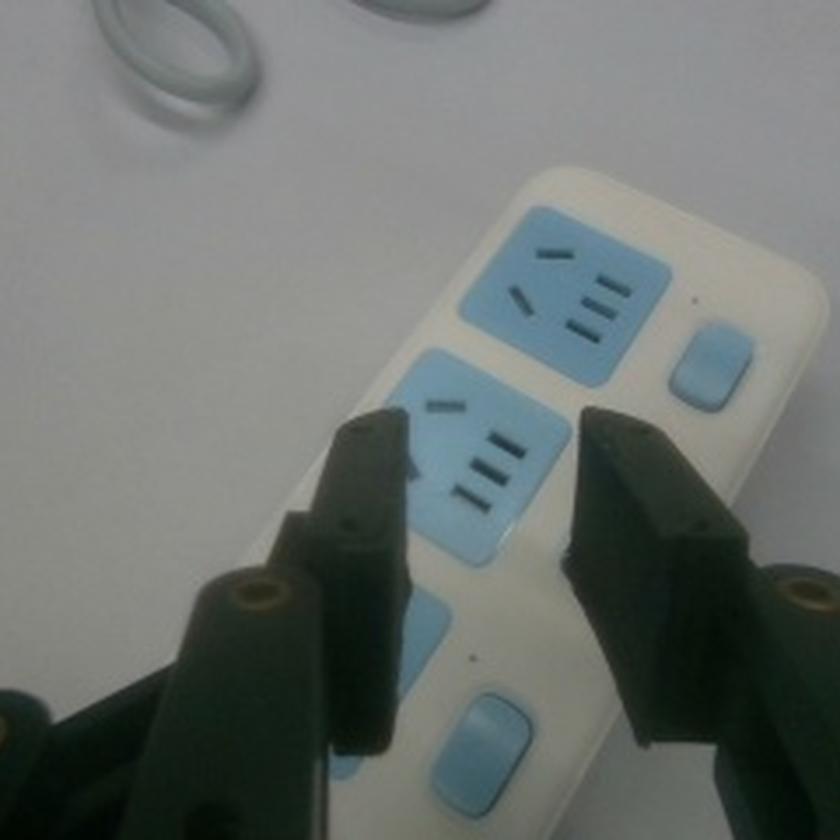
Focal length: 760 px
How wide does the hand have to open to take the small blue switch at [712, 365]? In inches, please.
0.5 inches
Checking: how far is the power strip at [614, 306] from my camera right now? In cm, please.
15.4 centimetres
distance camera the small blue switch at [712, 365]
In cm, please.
14.6 centimetres
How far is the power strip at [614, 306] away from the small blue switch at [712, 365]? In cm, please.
2.2 centimetres
